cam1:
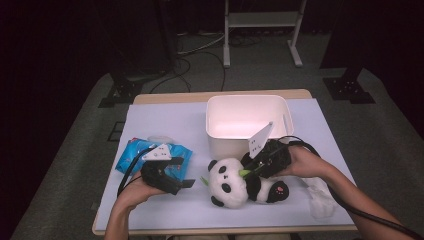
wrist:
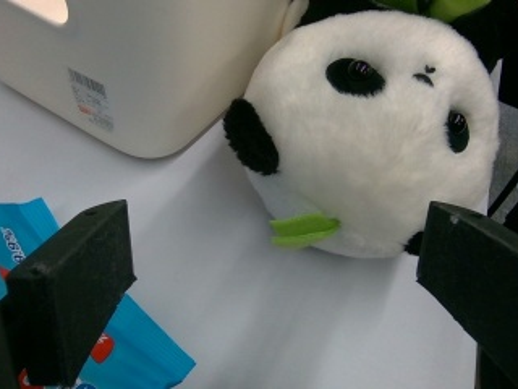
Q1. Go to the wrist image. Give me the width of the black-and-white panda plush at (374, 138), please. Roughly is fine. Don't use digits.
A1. Twelve centimetres.

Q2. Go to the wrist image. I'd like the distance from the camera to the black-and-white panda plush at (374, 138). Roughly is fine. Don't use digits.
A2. Fourteen centimetres.

